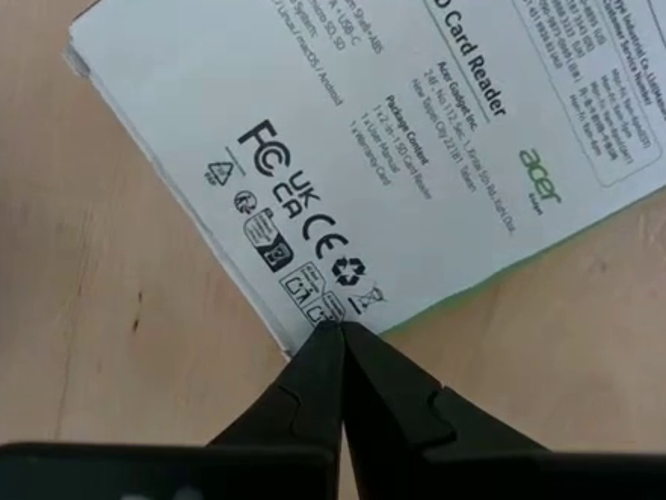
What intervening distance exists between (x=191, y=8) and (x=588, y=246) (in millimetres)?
89

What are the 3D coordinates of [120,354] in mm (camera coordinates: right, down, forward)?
(-48, 24, 106)

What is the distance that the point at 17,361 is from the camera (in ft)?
0.347

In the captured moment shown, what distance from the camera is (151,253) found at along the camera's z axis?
0.105 metres

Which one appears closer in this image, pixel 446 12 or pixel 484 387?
pixel 446 12

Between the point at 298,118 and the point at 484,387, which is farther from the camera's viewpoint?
the point at 484,387

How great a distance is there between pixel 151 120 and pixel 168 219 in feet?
0.084

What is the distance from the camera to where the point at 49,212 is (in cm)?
10.4

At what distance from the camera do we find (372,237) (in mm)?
91

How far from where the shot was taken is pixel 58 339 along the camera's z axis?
10.6cm

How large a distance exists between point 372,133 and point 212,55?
31 millimetres

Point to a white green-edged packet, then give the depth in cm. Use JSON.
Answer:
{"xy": [397, 148], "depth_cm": 8.7}

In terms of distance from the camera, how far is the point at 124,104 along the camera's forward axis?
0.277ft

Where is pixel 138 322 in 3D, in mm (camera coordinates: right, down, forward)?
(-44, 16, 105)

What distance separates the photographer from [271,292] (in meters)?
0.093

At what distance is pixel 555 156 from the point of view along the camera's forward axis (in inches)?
3.50

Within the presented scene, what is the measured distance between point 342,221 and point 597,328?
5.8cm

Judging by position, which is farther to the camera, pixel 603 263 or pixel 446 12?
pixel 603 263
